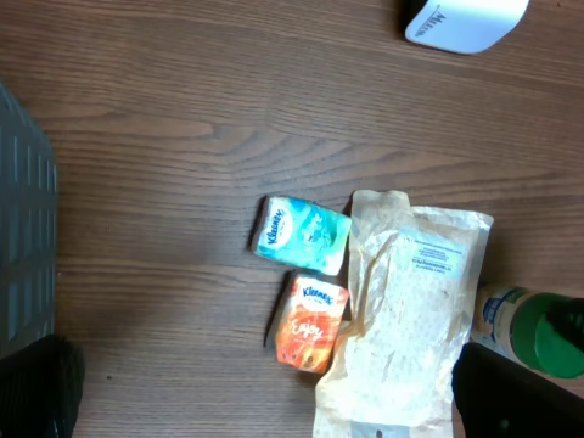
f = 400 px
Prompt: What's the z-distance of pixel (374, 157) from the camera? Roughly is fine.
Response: I'd say 38 cm.

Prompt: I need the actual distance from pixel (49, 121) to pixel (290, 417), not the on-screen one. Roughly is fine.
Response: It's about 33 cm.

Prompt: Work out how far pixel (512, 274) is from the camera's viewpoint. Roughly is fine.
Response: Looks like 42 cm.

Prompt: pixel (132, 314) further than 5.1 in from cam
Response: yes

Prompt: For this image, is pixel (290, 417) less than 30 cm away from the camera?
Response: no

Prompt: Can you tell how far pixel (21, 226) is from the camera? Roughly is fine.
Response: Somewhere near 20 cm.

